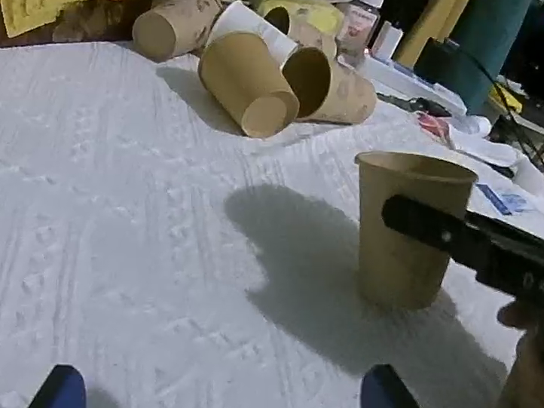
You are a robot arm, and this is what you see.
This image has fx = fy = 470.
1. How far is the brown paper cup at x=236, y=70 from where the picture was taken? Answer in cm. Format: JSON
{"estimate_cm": 36.3}
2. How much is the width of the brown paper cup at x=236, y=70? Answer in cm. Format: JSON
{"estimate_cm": 5.9}
